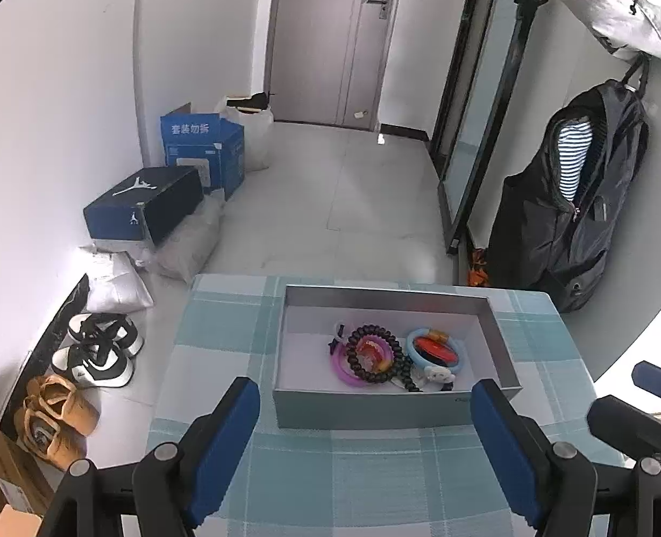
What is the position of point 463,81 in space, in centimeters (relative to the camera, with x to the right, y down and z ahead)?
(71.7, -108.6, 155.5)

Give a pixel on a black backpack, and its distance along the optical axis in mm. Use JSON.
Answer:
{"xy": [574, 214], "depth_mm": 406}

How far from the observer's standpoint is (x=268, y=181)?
149.2 centimetres

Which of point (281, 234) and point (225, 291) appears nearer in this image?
point (225, 291)

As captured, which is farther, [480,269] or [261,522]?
[480,269]

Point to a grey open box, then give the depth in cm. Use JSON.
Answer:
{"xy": [391, 410], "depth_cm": 21.2}

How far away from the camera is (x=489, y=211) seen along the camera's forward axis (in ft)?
3.16

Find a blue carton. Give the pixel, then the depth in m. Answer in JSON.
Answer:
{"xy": [203, 152], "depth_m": 1.174}

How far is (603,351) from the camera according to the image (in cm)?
40.9

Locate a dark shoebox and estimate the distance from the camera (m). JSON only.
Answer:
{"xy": [143, 203], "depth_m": 0.788}

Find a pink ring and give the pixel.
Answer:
(345,372)

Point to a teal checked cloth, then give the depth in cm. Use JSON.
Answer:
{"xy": [380, 515], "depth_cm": 18.3}

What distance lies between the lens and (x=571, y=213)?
1.330ft

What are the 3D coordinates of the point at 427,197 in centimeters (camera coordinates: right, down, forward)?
(46.0, -34.8, 152.3)

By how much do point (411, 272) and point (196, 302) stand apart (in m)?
0.85

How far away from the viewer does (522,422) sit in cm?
7.4

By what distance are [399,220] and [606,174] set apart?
38.65 inches

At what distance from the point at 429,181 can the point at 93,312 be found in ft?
5.31

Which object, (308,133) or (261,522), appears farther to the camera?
(308,133)

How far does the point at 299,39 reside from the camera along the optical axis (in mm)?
1922

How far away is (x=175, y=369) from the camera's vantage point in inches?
10.20

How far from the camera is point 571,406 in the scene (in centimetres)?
24.9

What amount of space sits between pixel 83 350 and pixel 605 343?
1092mm
